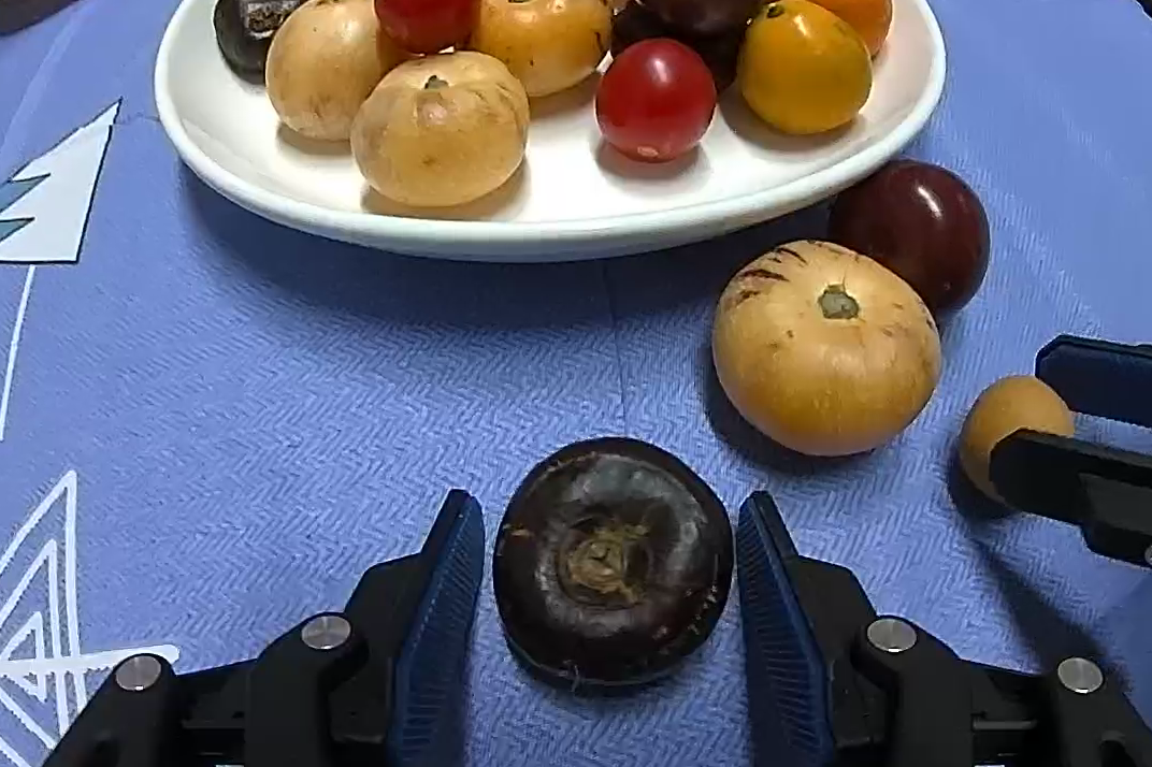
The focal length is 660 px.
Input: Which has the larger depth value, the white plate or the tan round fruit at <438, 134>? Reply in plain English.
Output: I think the white plate.
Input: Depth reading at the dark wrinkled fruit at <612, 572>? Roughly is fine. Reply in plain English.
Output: That's 102 millimetres.
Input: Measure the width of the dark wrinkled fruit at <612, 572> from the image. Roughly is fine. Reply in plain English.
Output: 40 millimetres
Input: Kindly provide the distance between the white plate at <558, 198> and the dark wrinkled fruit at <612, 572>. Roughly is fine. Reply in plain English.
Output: I'd say 96 millimetres.
